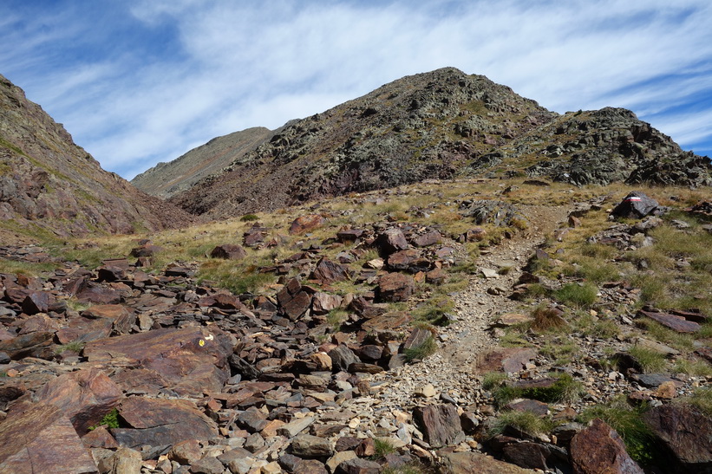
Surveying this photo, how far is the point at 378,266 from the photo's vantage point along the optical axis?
1472 cm

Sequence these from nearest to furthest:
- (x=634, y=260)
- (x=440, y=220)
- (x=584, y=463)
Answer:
(x=584, y=463) → (x=634, y=260) → (x=440, y=220)

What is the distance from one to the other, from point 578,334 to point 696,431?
339 cm

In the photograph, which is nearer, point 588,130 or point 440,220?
point 440,220

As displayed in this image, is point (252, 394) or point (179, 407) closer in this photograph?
point (179, 407)

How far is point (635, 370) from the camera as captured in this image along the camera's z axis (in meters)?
6.43

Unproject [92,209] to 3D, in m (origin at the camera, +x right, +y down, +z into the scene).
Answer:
(-20.15, -2.12, 27.72)

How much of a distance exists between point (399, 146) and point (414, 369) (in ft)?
149

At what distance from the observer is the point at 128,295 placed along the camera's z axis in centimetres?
1250

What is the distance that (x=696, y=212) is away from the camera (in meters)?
14.5

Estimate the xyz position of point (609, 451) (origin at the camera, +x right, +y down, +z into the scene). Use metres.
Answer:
(3.25, 2.76, 4.65)

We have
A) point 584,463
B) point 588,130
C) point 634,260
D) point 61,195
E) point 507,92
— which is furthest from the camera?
point 507,92

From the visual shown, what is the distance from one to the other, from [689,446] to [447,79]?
67.7m

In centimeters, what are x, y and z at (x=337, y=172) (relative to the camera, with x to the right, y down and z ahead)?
(-253, -891, 5038)

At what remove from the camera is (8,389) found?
5.73m

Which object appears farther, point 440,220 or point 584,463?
point 440,220

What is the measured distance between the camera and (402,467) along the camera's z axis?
4914mm

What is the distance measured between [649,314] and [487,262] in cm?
560

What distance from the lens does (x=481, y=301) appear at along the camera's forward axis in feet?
35.9

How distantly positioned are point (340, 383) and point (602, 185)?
94.6 ft

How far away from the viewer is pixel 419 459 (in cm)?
522

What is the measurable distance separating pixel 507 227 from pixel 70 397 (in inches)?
641

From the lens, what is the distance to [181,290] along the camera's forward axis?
13359 mm
